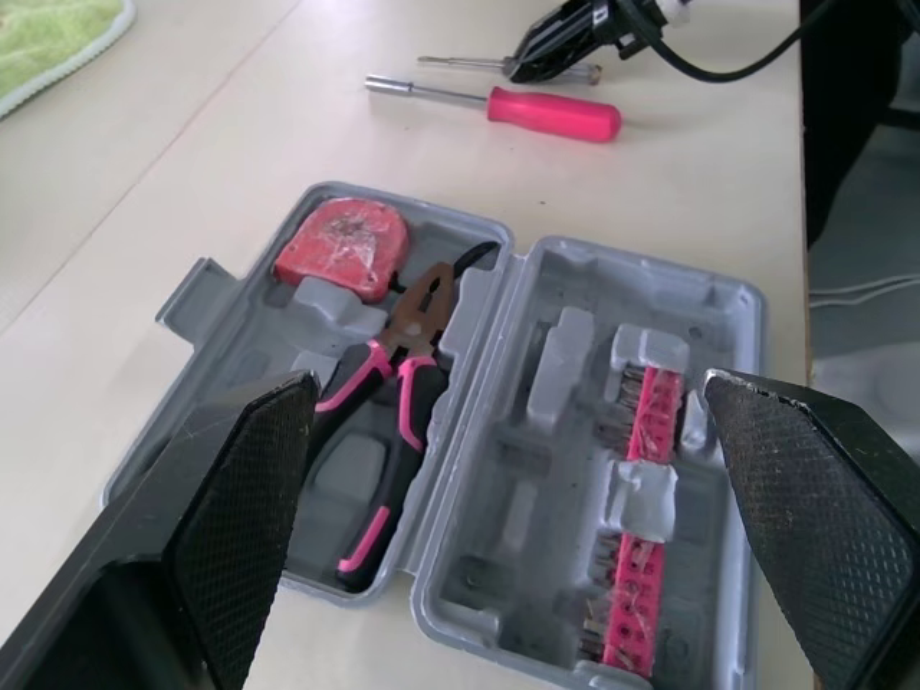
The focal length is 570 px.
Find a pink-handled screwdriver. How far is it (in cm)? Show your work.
Position in the image: (572, 118)
Endpoints: (365, 81), (620, 126)
Span in the image = sqrt((620 - 365)^2 + (126 - 81)^2) = 259 px
True span: about 18.2 cm
Depth = focal length * true span / span in the image = 570 * 18.2 / 259 = 40.1 cm
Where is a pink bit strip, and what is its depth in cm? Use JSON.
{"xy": [640, 561], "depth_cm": 21.1}
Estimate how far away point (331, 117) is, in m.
0.389
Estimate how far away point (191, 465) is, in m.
0.064
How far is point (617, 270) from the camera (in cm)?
29.1
